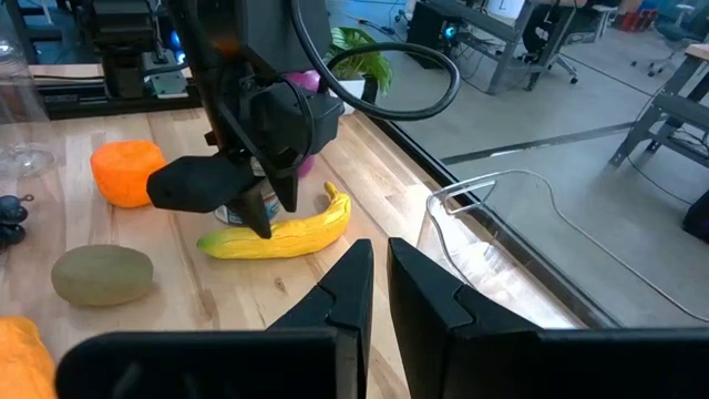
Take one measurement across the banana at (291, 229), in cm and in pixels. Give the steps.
Physical size: about 14.4 cm
Edges: (226, 258), (350, 204)
Size in the image = sqrt((350 - 226)^2 + (258 - 204)^2) = 135 px
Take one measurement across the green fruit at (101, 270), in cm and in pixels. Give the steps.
Physical size: about 4.9 cm
Edges: (101, 245), (101, 305)
Size in the image = 305 - 245 = 60 px
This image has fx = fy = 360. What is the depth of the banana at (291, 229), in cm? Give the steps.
Distance from the camera = focal length * physical size / size in the image = 360 * 14.4 / 135 = 38.4 cm
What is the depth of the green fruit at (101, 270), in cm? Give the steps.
Distance from the camera = focal length * physical size / size in the image = 360 * 4.9 / 60 = 29.4 cm
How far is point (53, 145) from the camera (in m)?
0.446
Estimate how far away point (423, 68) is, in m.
3.425
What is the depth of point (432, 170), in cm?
54.8
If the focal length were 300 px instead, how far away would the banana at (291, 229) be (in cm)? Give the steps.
Distance from the camera = focal length * physical size / size in the image = 300 * 14.4 / 135 = 32.0 cm
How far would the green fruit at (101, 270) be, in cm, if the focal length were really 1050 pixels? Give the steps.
Distance from the camera = focal length * physical size / size in the image = 1050 * 4.9 / 60 = 85.8 cm
